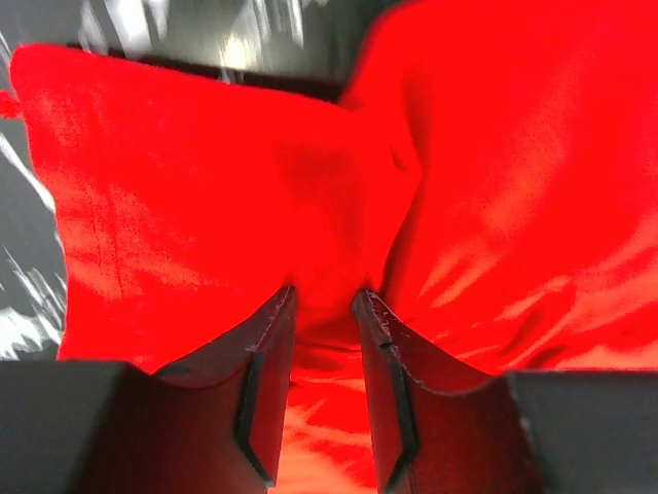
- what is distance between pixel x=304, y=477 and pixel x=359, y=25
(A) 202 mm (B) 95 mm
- A
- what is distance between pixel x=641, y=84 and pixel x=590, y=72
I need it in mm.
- 14 mm.
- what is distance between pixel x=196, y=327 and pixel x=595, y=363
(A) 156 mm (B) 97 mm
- A
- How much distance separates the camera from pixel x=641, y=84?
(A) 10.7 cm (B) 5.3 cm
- A
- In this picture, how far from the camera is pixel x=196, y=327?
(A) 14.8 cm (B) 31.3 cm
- A
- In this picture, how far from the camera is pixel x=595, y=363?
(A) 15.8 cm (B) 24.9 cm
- A
